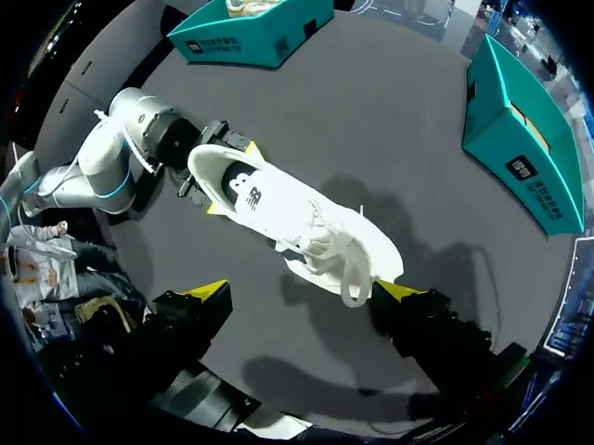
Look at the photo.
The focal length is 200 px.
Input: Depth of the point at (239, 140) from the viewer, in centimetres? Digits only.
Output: 26.1
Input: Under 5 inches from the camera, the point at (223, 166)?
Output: No.
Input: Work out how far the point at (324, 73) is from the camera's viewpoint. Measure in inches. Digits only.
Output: 12.4
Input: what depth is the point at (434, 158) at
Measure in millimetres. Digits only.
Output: 257
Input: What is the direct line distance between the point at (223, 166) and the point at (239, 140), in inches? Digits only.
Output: 2.1
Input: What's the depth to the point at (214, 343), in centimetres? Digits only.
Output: 28.3
